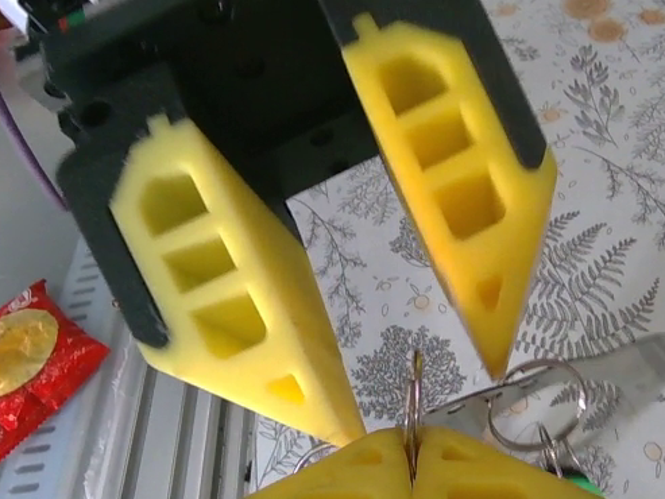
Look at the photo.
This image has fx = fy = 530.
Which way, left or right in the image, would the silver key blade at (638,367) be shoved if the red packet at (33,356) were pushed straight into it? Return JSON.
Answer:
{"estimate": "right"}
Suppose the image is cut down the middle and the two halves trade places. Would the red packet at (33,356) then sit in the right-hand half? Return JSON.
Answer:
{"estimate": "yes"}
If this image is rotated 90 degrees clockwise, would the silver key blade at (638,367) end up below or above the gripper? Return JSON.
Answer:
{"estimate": "below"}
